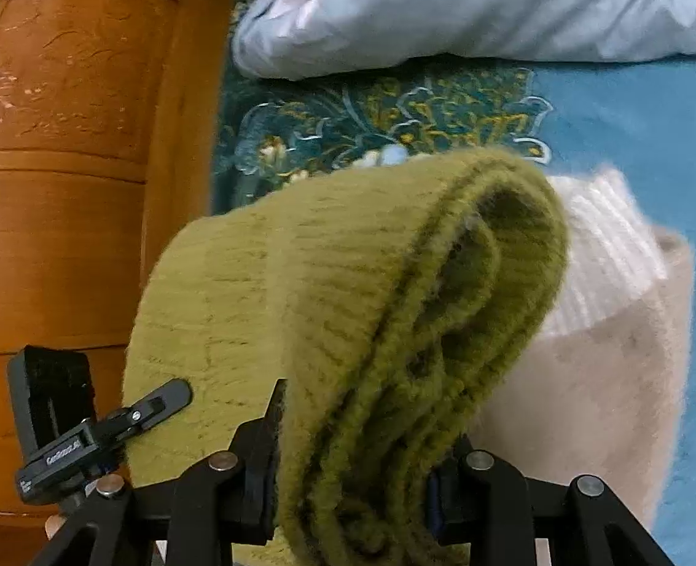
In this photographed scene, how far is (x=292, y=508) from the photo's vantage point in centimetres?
6.2

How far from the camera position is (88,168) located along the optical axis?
1.493ft

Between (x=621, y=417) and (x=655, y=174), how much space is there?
0.713 feet

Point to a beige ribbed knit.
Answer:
(612,314)

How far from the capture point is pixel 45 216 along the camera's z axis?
0.408 meters

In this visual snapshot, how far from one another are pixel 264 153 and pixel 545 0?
422 millimetres

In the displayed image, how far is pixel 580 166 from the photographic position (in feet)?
0.848

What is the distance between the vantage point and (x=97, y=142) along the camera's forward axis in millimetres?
461

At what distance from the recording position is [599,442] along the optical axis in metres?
0.125

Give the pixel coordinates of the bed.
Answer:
[686,148]

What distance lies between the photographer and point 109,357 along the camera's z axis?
494 millimetres

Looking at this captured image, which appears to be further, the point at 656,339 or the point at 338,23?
the point at 338,23

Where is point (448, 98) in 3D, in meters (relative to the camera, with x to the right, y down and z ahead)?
(0.101, -0.185, 0.339)

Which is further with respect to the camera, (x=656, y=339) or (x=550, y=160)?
(x=550, y=160)

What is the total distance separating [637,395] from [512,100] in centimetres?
28.0

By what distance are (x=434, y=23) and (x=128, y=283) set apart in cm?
54.1

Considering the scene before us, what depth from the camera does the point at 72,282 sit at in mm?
446

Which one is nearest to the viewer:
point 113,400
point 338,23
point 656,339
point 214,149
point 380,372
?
point 380,372

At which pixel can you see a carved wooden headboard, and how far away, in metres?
(41, 179), 0.398 metres

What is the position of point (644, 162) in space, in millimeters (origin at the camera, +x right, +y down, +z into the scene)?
(238, -98, 223)
